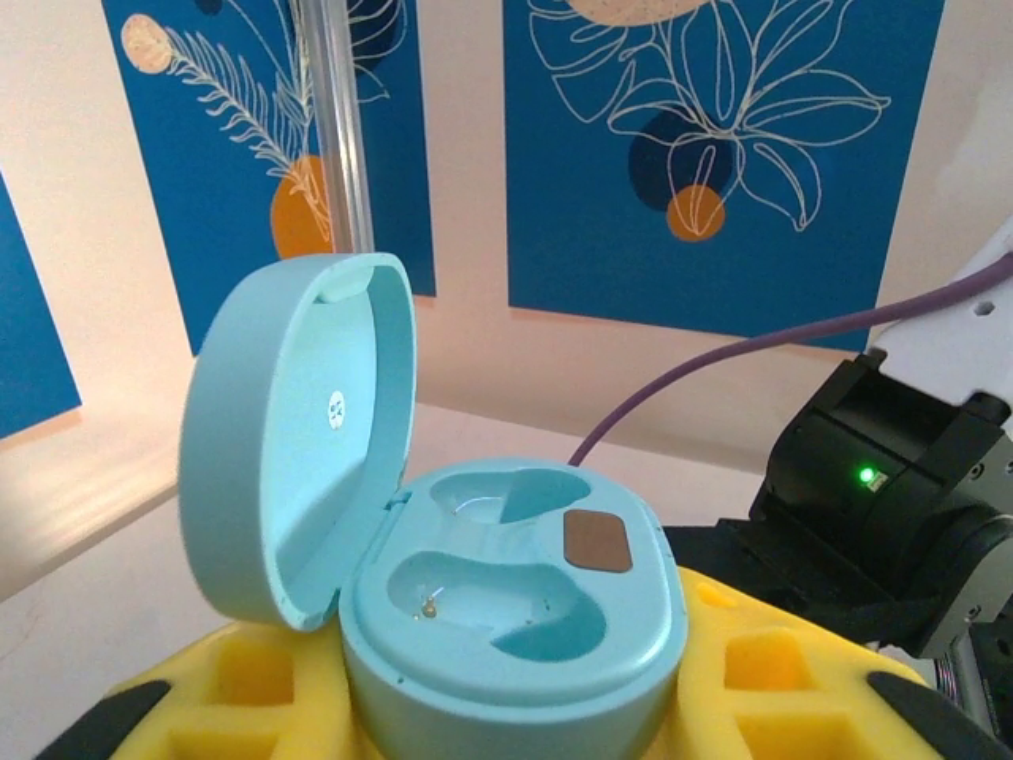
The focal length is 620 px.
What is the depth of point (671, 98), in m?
0.643
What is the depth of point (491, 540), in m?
0.079
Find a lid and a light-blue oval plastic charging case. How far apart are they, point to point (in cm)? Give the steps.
Lid: pixel (301, 402), depth ≈ 7.9 cm
Light-blue oval plastic charging case: pixel (508, 632), depth ≈ 7.0 cm
Offset in the image plane ≈ 3.7 cm
Depth offset = 7.9 - 7.0 = 0.9 cm
Distance = √(offset in the image plane² + depth offset²) = √(3.7² + 0.9²) = 3.8 cm
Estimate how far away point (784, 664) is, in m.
0.069
